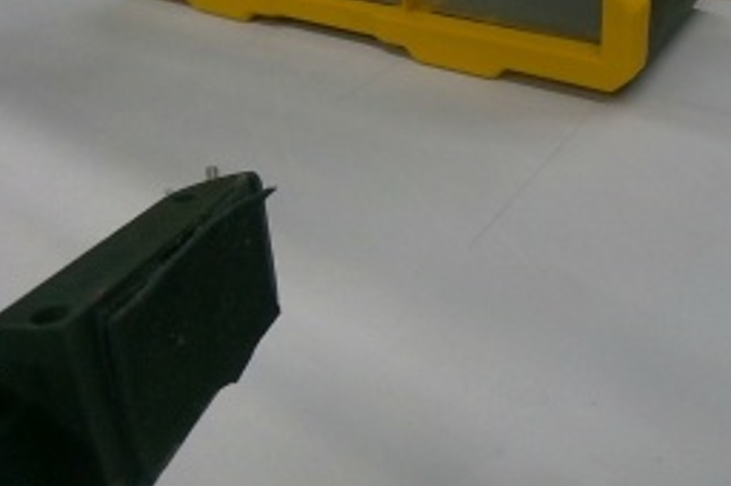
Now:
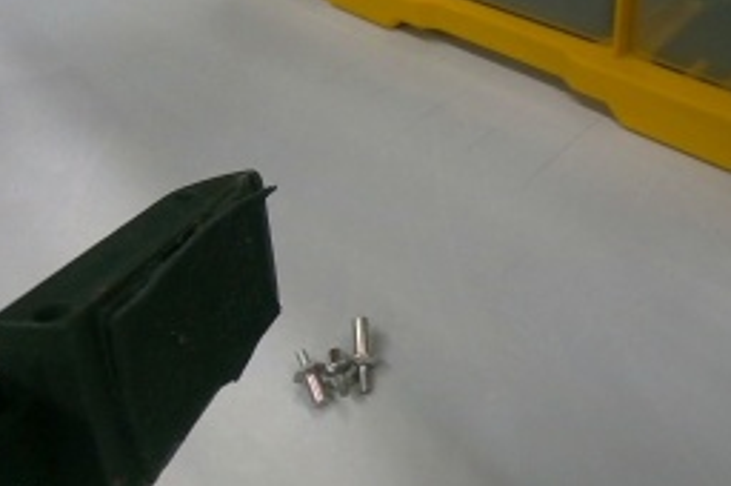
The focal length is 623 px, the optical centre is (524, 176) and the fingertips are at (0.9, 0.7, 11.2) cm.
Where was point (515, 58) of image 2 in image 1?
[339, 27]
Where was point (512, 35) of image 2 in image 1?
[334, 8]
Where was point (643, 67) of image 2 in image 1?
[426, 16]
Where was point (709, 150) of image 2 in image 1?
[475, 65]
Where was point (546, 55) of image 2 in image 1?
[359, 18]
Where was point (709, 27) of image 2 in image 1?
out of view
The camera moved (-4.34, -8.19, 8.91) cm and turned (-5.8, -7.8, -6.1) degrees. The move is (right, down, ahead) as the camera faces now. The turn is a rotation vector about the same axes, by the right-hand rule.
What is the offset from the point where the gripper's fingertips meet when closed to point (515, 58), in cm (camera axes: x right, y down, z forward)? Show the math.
Match in image 1: (339, 27)
Lens distortion: small
Corrected for the turn = (339, 27) rotated by (5.8, 7.8, 6.1) degrees = (444, -51)
Shift in y = -51 − 58 = -109 px
Pixels from centre = -51 − 176 = -227 px
Depth = (focal length × move down − pixels from centre × move ahead) / shift = (623 × (-8.19) − (-227) × 8.91) / (-109) = (-5102.37 − (-2022.57)) / (-109) = -3079.8 / (-109) = 28.3 cm
Right of the camera = (x − centre x) × depth / focal length = (515 − 524) × 28.3 / 623 = -0.4 cm
Down from the camera = (y − centre y) × depth / focal length = (58 − 176) × 28.3 / 623 = -5.4 cm
From the fingertips = (right, down, depth) − fingertips = (-0.4, -5.4, 28.3) − (0.9, 0.7, 11.2) = (-1.3, -6.1, 17.1) cm
Between the fingers? no
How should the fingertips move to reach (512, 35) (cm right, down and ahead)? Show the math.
Match in image 1: (334, 8)
Lens distortion: small
Corrected for the turn = (334, 8) rotated by (5.8, 7.8, 6.1) degrees = (441, -71)
Shift in y = -71 − 35 = -106 px
Pixels from centre = -71 − 176 = -247 px
Depth = (focal length × move down − pixels from centre × move ahead) / shift = (623 × (-8.19) − (-247) × 8.91) / (-106) = (-5102.37 − (-2200.77)) / (-106) = -2901.6 / (-106) = 27.4 cm
Right of the camera = (x − centre x) × depth / focal length = (512 − 524) × 27.4 / 623 = -0.5 cm
Down from the camera = (y − centre y) × depth / focal length = (35 − 176) × 27.4 / 623 = -6.2 cm
From the fingertips = (right, down, depth) − fingertips = (-0.5, -6.2, 27.4) − (0.9, 0.7, 11.2) = (-1.4, -6.9, 16.2) cm
Between the fingers? no
